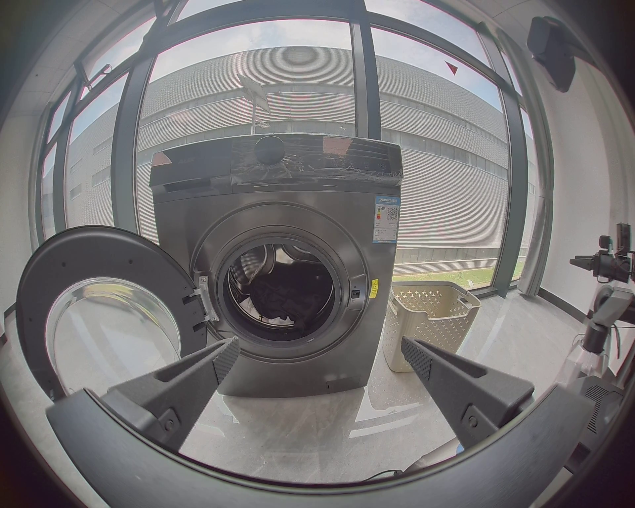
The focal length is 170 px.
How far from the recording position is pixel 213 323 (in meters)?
0.42

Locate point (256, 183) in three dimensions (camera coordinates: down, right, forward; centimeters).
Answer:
(-14.1, -12.1, 32.2)

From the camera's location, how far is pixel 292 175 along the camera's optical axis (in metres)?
0.32

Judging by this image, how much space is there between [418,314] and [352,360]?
0.28 meters

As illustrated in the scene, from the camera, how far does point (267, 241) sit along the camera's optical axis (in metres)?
0.37

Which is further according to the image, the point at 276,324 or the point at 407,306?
the point at 407,306

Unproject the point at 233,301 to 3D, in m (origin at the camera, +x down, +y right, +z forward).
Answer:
(0.141, -0.243, 0.470)

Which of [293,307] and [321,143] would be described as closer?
[321,143]

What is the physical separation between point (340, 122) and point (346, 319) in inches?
38.19

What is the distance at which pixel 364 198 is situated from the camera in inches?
14.25

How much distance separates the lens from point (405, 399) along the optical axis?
50.6cm

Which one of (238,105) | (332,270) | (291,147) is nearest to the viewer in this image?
(291,147)

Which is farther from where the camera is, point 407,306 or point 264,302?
point 407,306

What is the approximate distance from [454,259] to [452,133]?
0.91 metres

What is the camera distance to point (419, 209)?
94.1cm

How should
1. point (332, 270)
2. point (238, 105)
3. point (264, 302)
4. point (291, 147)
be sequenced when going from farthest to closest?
point (238, 105) → point (264, 302) → point (332, 270) → point (291, 147)

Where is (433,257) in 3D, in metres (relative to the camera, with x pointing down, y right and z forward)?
(0.026, 0.830, 1.075)

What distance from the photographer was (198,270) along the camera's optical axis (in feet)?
1.22

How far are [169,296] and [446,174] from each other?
1430 millimetres

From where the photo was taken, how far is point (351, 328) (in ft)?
1.53

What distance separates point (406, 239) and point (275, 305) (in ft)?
2.89

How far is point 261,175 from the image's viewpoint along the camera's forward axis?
315mm

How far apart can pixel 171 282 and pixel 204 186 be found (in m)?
0.21
